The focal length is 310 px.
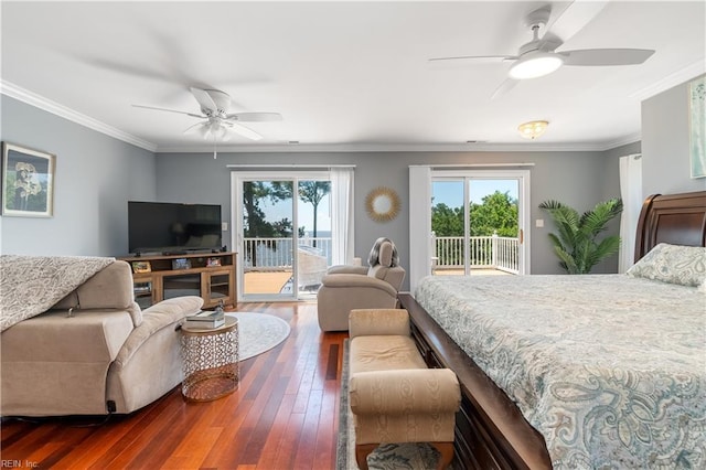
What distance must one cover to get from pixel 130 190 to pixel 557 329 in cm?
523

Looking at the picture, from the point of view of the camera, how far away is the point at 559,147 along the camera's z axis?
486 cm

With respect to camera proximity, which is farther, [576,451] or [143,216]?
[143,216]

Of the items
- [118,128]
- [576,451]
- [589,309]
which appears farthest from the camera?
[118,128]

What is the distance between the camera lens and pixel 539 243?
16.1 ft

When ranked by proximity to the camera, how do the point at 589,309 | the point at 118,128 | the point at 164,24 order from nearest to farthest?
1. the point at 589,309
2. the point at 164,24
3. the point at 118,128

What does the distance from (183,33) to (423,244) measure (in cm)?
389

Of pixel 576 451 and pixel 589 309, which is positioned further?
pixel 589 309

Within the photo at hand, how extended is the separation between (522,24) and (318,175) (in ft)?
11.1

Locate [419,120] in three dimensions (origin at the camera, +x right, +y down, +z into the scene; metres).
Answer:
(0.81, -1.38, 3.72)

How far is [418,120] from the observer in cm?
372

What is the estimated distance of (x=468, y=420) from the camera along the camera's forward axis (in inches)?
52.5

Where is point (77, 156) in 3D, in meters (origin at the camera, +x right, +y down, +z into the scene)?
(-3.14, -0.90, 3.52)

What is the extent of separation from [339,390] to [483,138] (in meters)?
3.97

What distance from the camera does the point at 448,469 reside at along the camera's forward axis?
1507mm

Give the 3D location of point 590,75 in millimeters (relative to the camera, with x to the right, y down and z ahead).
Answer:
(2059, -1381, 2670)

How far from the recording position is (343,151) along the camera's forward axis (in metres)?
4.91

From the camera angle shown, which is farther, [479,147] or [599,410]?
[479,147]

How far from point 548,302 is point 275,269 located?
14.1 ft

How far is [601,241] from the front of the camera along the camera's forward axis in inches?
190

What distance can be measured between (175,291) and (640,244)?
5.51m

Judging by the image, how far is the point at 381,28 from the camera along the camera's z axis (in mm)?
1978

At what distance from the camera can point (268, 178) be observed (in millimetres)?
4934
